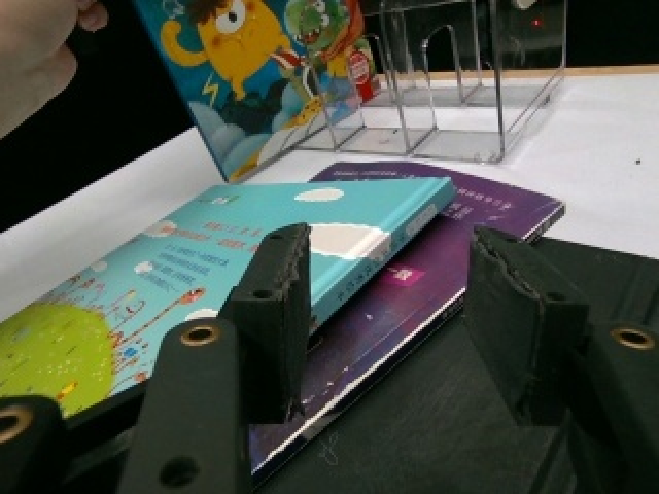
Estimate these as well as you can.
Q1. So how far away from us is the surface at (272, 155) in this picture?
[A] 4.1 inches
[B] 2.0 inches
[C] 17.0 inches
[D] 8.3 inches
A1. [C] 17.0 inches

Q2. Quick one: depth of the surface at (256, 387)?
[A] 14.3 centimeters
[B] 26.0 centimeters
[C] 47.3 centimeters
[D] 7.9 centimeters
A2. [D] 7.9 centimeters

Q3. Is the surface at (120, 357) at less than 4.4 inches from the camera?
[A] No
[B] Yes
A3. [A] No

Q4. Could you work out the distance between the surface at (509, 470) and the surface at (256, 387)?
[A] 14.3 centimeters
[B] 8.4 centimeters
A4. [B] 8.4 centimeters

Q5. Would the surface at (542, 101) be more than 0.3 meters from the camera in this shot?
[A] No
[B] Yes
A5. [B] Yes

